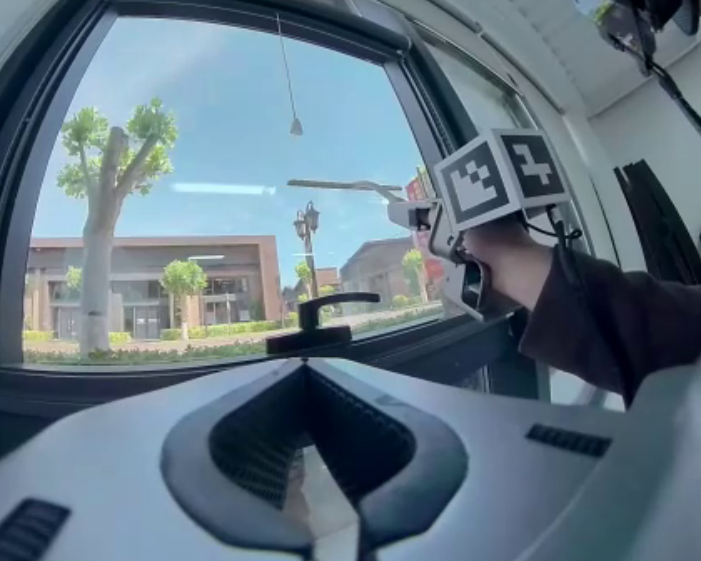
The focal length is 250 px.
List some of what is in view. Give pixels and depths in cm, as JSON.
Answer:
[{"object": "handle", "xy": [311, 314], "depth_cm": 33.9}]

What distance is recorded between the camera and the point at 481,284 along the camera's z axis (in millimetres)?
239

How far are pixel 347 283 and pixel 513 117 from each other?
2.33 m

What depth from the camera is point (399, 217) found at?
299 millimetres

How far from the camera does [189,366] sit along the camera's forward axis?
235 mm

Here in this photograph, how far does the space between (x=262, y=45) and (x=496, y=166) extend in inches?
23.07

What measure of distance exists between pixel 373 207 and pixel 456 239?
289 millimetres

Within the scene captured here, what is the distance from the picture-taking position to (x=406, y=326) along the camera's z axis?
40.2cm

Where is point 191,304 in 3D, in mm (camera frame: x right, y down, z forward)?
(-203, 37, 289)

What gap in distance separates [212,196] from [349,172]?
10.42 inches

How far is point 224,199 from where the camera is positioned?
33.2 centimetres

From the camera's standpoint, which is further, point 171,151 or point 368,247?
point 368,247

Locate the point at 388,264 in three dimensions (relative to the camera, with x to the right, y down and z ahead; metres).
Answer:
(0.069, -0.028, 0.472)

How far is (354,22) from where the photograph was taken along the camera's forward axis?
468 millimetres

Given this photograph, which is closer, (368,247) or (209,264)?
(209,264)

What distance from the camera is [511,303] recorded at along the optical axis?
23.6cm

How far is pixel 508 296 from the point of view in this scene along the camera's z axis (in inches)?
9.10

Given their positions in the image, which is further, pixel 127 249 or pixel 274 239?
pixel 274 239
